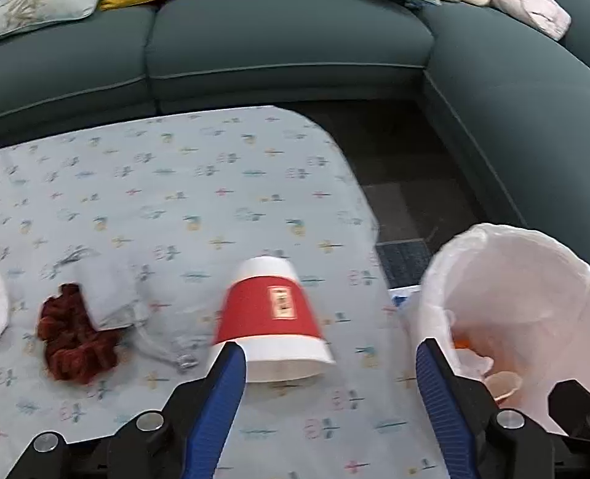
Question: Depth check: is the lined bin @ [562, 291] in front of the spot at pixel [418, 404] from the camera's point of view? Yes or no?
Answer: no

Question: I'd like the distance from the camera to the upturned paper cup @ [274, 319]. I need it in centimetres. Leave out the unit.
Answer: 25.4

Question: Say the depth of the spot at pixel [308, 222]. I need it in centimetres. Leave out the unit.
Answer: 35.5

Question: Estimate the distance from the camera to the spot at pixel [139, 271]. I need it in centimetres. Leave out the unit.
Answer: 31.2

